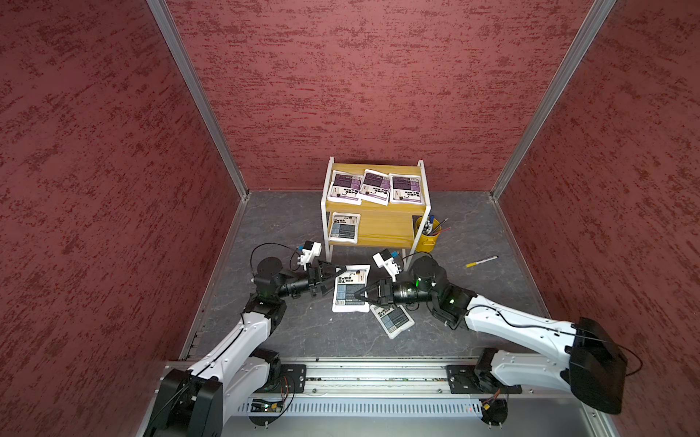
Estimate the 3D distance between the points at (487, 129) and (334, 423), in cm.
124.9
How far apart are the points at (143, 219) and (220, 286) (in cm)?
35.9
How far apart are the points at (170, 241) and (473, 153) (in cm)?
114.8
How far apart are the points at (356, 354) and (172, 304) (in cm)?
57.5
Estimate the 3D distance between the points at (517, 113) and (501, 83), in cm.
15.2
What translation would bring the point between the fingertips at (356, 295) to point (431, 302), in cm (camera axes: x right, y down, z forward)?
17.2, -1.1, -8.8
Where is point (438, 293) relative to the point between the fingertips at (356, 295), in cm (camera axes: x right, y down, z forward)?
18.3, -3.6, -10.1
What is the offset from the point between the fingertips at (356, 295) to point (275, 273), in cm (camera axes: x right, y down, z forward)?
-18.6, -7.5, -7.6
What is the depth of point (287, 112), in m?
0.963
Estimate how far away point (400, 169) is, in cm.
82.9
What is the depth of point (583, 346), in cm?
46.8
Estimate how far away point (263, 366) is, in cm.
62.4
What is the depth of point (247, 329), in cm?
54.6
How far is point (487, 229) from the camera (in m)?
1.111
